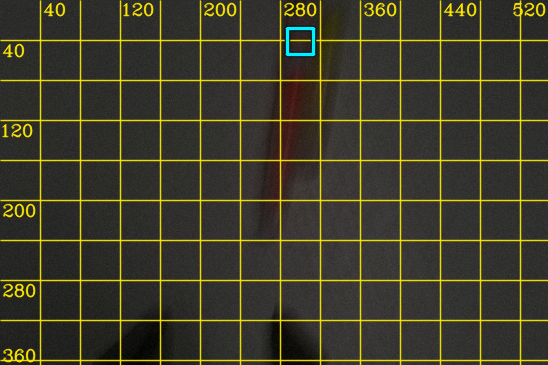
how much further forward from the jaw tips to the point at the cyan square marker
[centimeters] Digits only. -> 11.5
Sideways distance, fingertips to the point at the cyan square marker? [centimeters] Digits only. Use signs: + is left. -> -2.4
